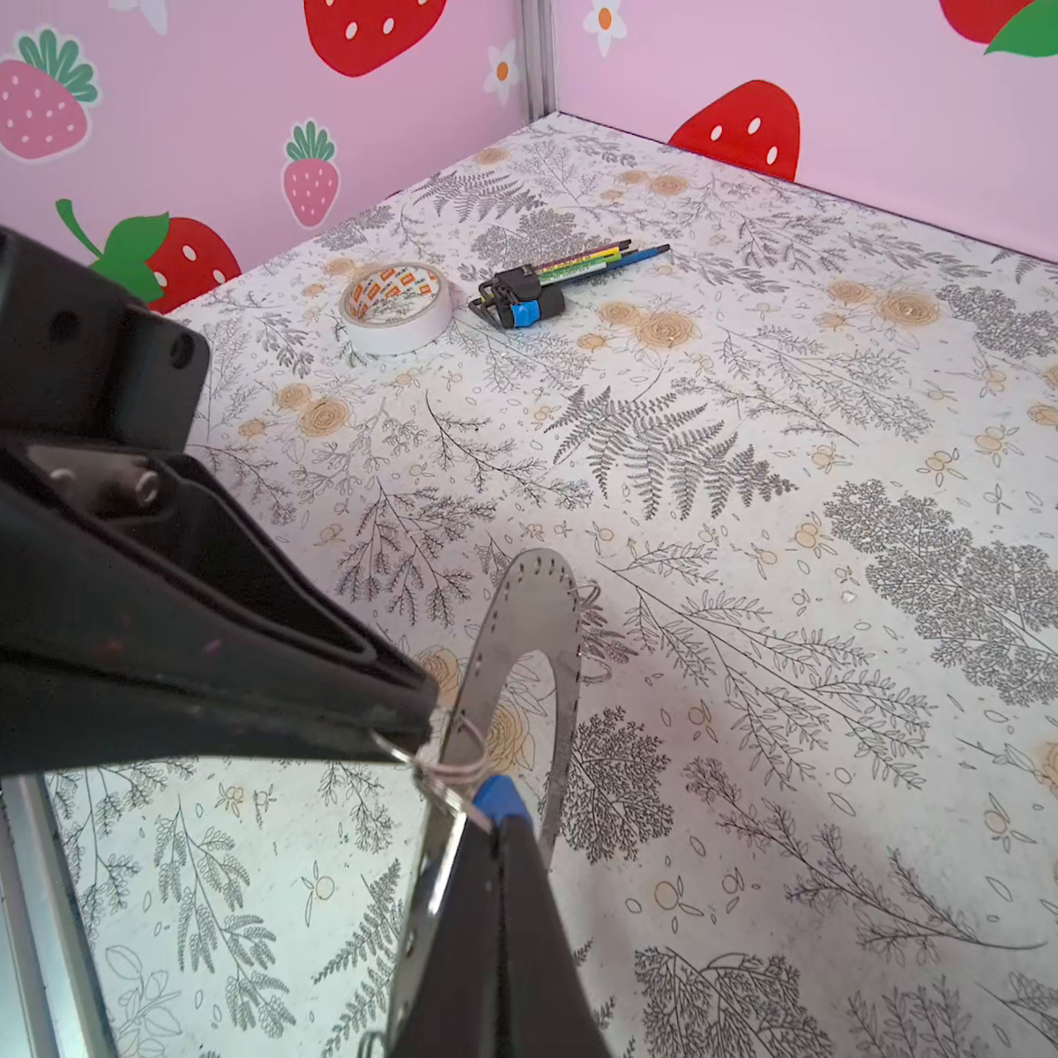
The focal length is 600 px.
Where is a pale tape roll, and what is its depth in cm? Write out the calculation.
Position in the image: (396, 302)
Edge pixels: (341, 317), (451, 298)
Size in the image = √((451 - 341)² + (317 - 298)²) = 112 px
Actual size ≈ 9.1 cm
Distance = focal length · actual size / size in the image = 600 · 9.1 / 112 = 48.8 cm
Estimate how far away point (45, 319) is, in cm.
10.1
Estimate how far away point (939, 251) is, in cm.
46.7
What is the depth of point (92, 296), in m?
0.11
